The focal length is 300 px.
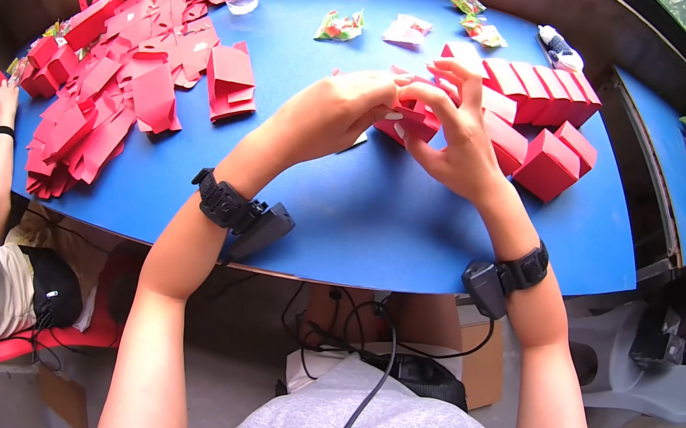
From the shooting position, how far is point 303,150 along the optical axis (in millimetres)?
238

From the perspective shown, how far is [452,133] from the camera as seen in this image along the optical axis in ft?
0.755

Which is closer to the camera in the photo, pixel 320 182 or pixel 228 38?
pixel 320 182

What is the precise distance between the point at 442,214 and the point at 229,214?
23.4 centimetres

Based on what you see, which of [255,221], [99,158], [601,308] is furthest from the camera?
[601,308]

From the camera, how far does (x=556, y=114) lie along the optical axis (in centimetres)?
32.9

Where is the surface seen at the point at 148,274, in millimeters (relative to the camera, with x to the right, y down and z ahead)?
(-204, 70, 259)

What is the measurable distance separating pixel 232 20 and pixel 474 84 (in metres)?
0.463

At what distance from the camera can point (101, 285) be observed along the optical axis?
643 mm

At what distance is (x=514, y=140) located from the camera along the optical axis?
0.939 ft

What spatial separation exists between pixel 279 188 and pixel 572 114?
1.460 feet

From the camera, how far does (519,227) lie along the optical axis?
0.252m

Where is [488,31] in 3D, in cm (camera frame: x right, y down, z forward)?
(27.8, -33.4, 42.6)

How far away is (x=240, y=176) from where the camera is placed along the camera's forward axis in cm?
24.2

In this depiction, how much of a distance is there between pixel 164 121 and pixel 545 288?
0.507 metres

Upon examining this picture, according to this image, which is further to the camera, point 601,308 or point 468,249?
point 601,308

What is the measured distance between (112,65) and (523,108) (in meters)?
0.669

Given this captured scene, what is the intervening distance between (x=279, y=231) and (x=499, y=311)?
9.81 inches

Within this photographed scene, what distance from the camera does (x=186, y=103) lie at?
1.218ft

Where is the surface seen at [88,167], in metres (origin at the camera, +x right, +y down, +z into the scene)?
(-0.367, -0.053, 0.303)

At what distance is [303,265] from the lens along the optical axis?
31.5cm

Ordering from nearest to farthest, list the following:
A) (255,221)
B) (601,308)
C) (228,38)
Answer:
(255,221)
(228,38)
(601,308)
